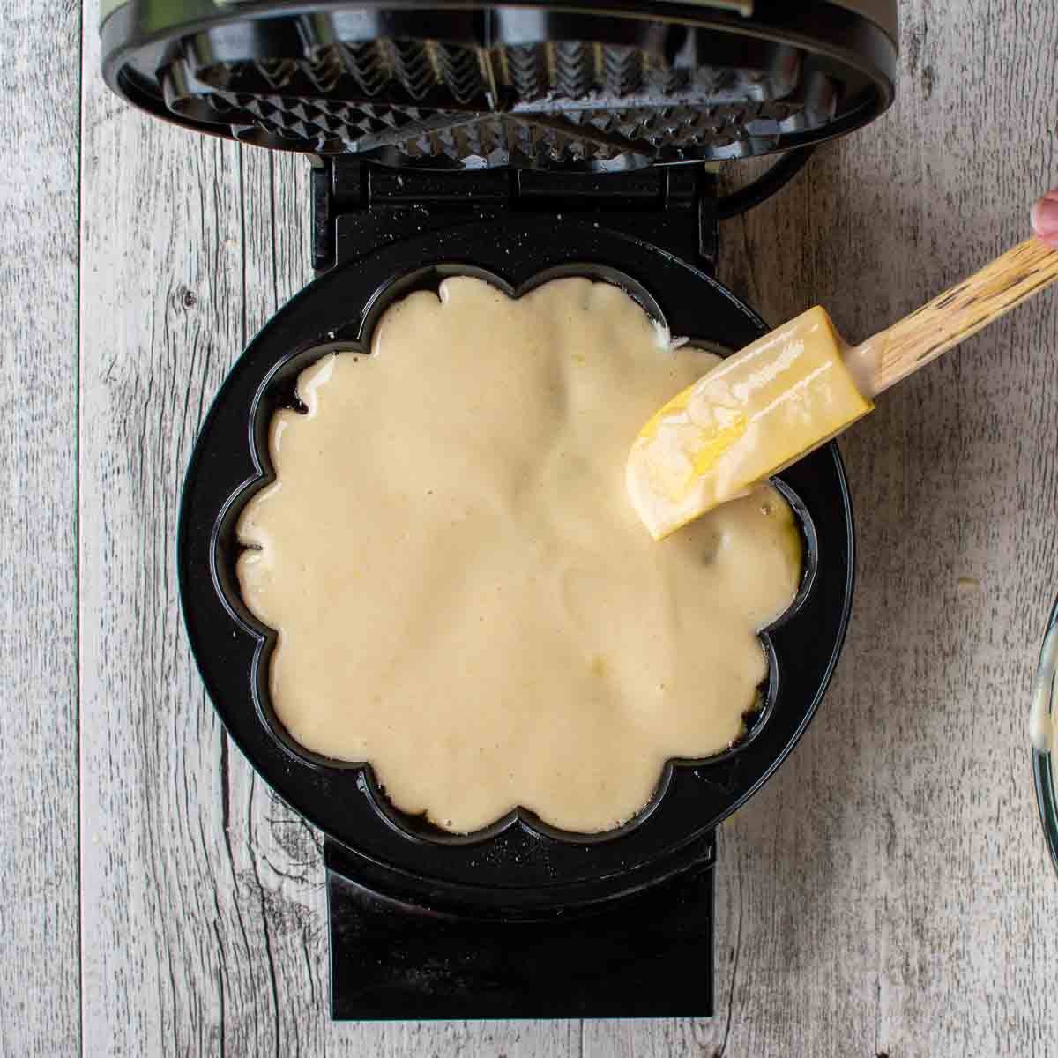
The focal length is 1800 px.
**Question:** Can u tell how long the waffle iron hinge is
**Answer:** roughly 130 mm

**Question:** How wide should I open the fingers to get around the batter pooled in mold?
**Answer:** roughly 177 mm

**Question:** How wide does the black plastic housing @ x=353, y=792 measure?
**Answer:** roughly 217 mm

